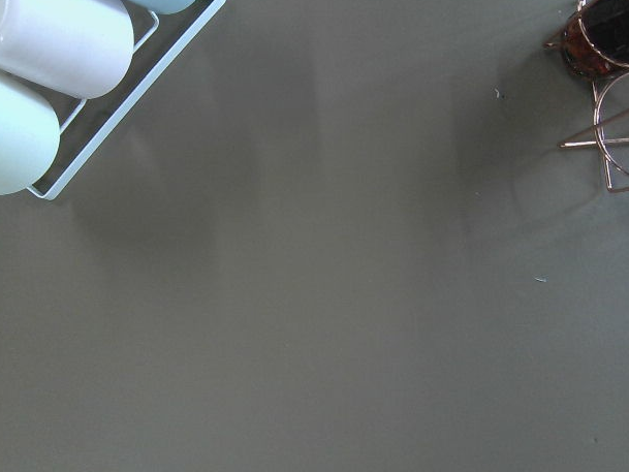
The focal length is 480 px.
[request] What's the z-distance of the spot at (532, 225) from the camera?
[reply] 16.2 in, roughly.
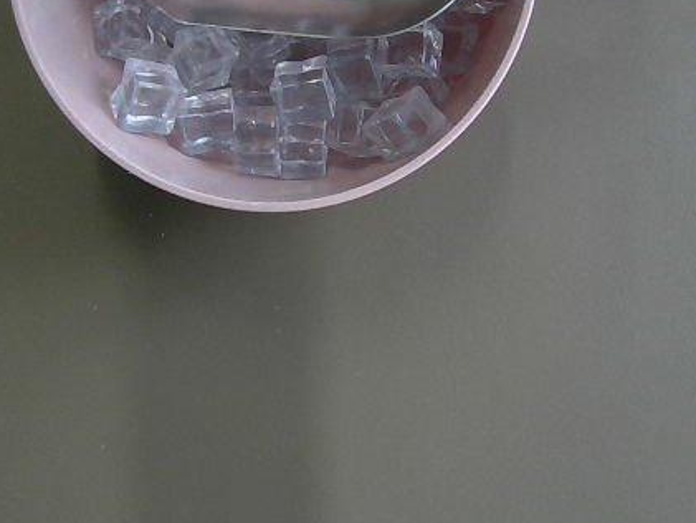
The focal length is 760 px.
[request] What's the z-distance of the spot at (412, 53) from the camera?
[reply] 12.1 in, roughly.
